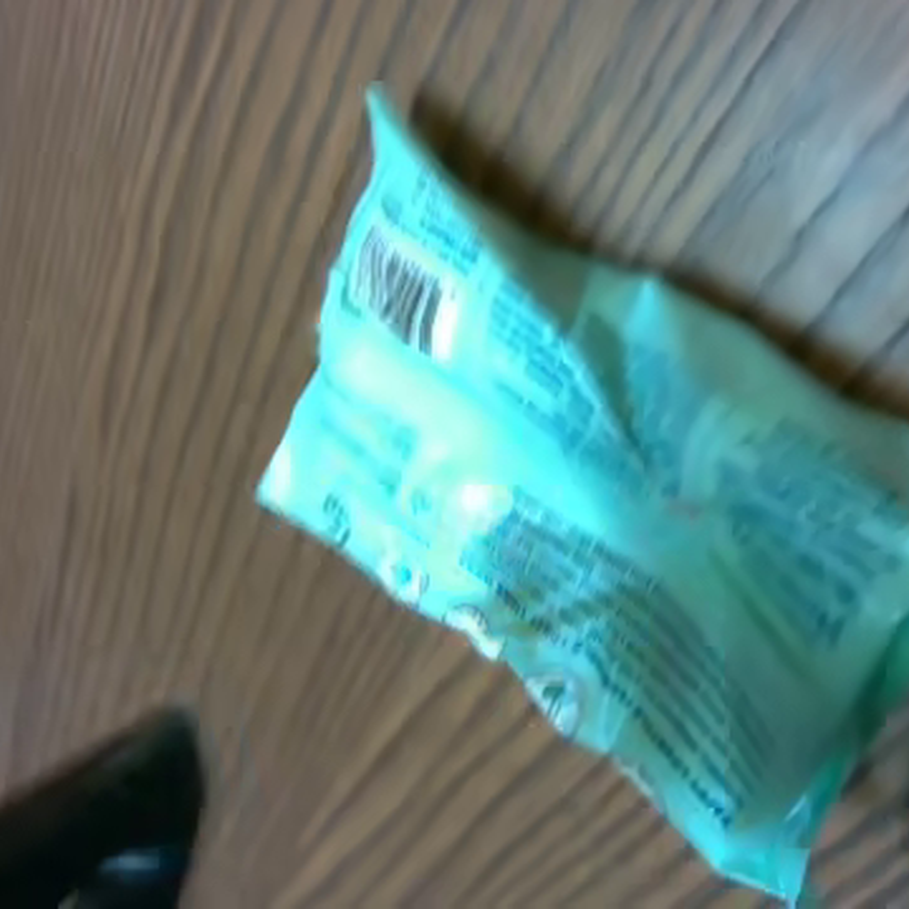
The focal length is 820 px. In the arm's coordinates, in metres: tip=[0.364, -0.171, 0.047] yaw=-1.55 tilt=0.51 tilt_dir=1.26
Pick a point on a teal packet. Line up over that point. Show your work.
Teal packet: pixel (700, 541)
Going straight down, the gripper lands at: (609, 689)
Gap right in the image ~ 0.006 m
Gap up in the image ~ 0.017 m
Image right, in the arm's axes = (cos(yaw), sin(yaw)) = (cos(-1.55), sin(-1.55)) = (0.021, -1.000)
Image up, in the arm's axes = (-sin(yaw), cos(yaw)) = (1.000, 0.021)
Move = gap right * image right + gap up * image up = 0.006 * (0.021, -1.000) + 0.017 * (1.000, 0.021) = (0.017, -0.006) m
Goal = tip + move = (0.364, -0.171) + (0.017, -0.006) = (0.381, -0.177) m
Length of the move = sqrt(0.017**2 + (-0.006)**2) = 0.018 m
Lined up before the move (within 0.02 m)? 0.018 < 0.02, so yes
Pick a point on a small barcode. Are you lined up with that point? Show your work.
Small barcode: pixel (397, 286)
Going straight down, the gripper lands at: (609, 689)
Gap right in the image ~ -0.043 m
Gap up in the image ~ 0.049 m
Image right, in the arm's axes = (cos(yaw), sin(yaw)) = (cos(-1.55), sin(-1.55)) = (0.021, -1.000)
Image up, in the arm's axes = (-sin(yaw), cos(yaw)) = (1.000, 0.021)
Move = gap right * image right + gap up * image up = -0.043 * (0.021, -1.000) + 0.049 * (1.000, 0.021) = (0.048, 0.044) m
Goal = tip + move = (0.364, -0.171) + (0.048, 0.044) = (0.412, -0.127) m
Length of the move = sqrt(0.048**2 + 0.044**2) = 0.065 m
Lined up (within 0.02 m)? 0.065 >= 0.02, so no
